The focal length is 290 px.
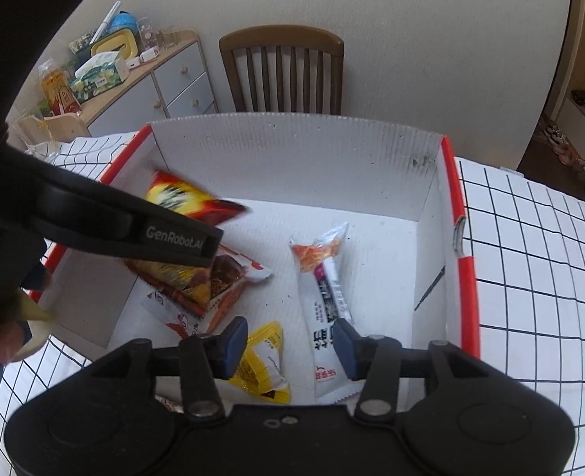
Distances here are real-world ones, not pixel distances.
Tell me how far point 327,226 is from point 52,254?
0.24 metres

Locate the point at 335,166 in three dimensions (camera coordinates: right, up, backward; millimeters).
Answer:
(38, 63, -252)

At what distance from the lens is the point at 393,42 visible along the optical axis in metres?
0.73

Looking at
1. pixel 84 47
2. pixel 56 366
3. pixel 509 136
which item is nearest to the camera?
pixel 56 366

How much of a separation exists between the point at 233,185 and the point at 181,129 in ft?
0.26

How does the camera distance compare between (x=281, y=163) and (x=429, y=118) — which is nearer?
(x=281, y=163)

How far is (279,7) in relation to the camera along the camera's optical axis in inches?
28.08

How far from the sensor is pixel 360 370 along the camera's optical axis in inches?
3.43

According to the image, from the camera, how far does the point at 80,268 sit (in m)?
0.19

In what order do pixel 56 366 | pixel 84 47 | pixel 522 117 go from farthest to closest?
pixel 522 117 > pixel 84 47 > pixel 56 366

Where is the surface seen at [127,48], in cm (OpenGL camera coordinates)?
(-52.3, 62.0, -67.9)

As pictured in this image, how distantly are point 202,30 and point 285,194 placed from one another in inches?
36.16

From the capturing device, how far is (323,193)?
280 millimetres

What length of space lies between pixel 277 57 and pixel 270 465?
41.26 inches

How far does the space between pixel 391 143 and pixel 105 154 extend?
453mm

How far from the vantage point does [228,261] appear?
0.24 metres

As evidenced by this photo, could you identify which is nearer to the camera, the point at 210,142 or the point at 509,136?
the point at 210,142

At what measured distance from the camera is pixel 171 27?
779mm

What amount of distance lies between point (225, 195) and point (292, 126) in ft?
0.39

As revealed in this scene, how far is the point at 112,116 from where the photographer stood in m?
0.56

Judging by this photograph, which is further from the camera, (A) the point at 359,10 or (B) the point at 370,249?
(A) the point at 359,10

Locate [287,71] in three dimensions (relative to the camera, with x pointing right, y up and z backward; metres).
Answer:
(-0.017, 0.578, -0.897)

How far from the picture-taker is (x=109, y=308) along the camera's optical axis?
0.739 ft
